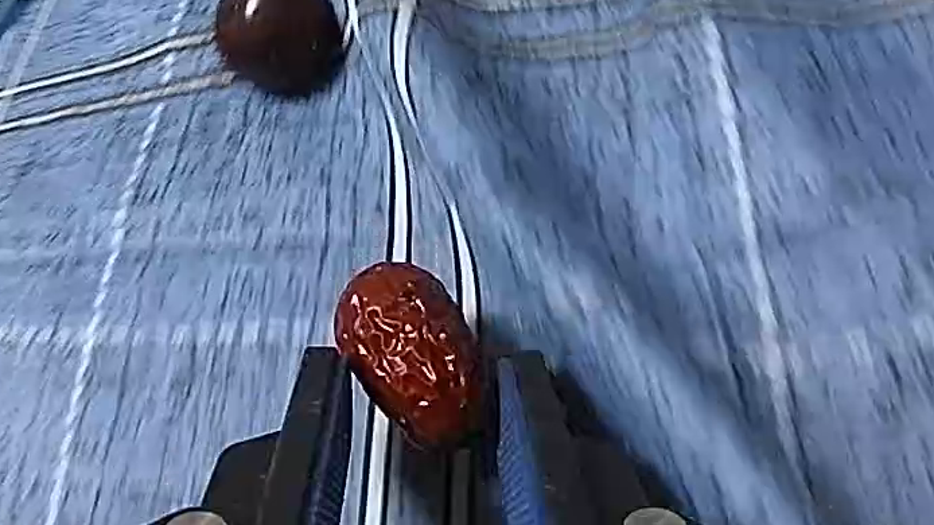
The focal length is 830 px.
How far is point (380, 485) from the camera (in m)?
0.128
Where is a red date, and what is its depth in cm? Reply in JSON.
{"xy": [405, 338], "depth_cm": 11.7}
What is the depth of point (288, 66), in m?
0.184
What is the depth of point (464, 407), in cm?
11.2
